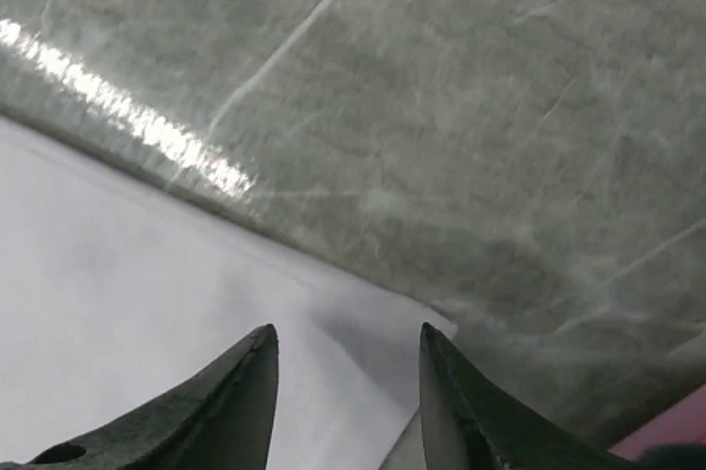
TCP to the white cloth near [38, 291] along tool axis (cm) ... 2.9
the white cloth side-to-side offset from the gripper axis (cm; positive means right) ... -9.3
